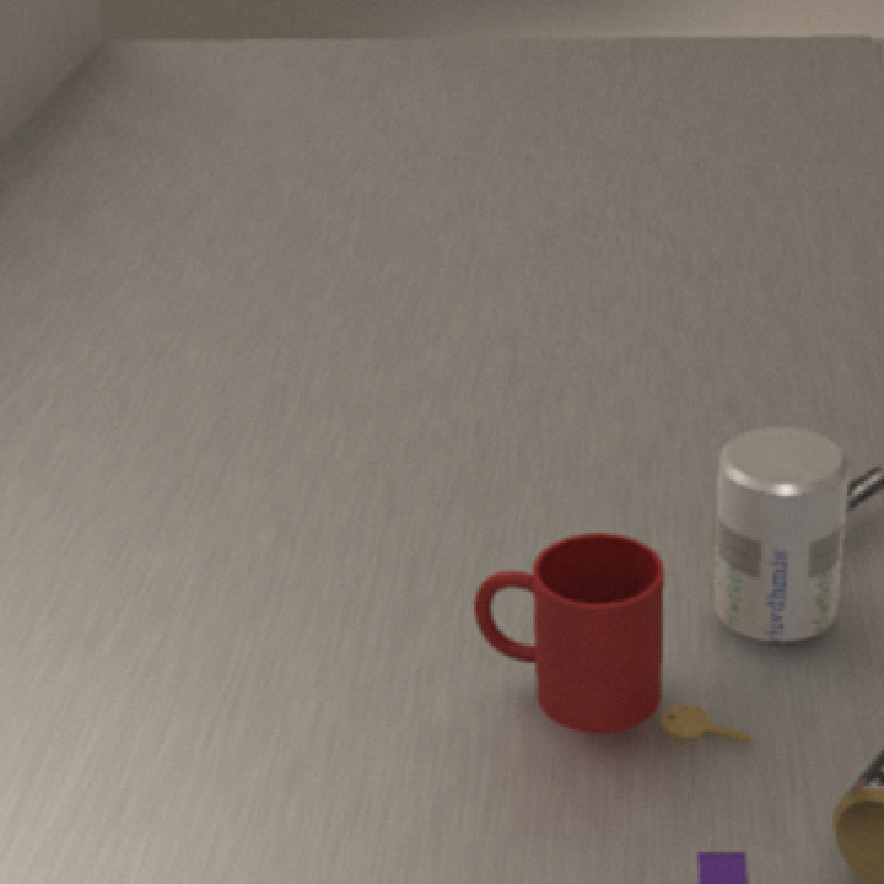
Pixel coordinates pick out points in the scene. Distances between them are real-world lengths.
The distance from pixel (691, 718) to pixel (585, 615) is 9.6 centimeters.
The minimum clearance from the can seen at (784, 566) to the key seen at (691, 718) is 7.2 centimeters.
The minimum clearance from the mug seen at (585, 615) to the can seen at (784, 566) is 6.1 centimeters.
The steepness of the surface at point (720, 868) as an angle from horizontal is 0 deg.
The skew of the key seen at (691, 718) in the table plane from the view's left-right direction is 7 deg.
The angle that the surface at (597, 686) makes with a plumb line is 0 deg.
